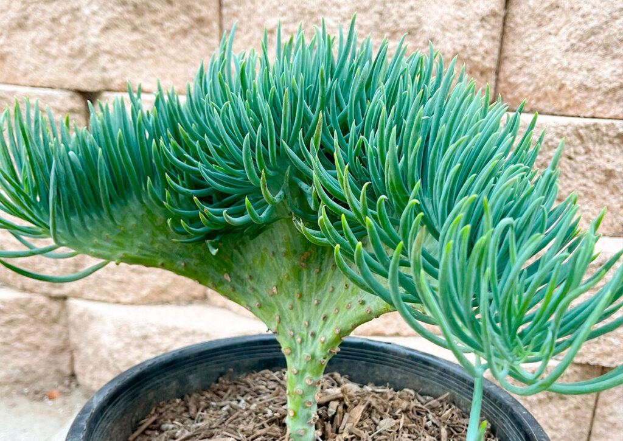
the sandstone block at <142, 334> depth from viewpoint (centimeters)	106.2
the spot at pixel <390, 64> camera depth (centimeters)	62.6
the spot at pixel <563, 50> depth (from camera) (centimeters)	89.3
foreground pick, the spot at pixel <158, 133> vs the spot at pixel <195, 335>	spot at pixel <158, 133>
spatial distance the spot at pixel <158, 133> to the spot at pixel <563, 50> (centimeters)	51.3
